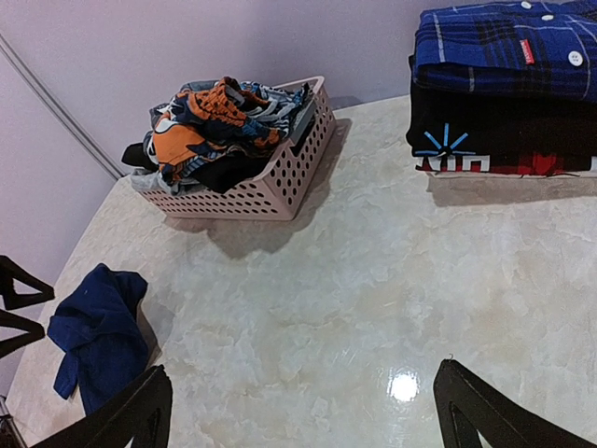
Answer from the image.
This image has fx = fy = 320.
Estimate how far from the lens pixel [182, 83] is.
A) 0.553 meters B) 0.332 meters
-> A)
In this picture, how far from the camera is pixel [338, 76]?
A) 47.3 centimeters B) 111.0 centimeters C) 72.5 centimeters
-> A)
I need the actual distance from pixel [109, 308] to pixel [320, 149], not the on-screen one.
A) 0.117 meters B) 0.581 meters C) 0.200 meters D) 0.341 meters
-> D)
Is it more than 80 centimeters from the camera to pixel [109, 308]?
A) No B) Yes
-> A)
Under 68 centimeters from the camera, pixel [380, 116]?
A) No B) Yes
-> B)
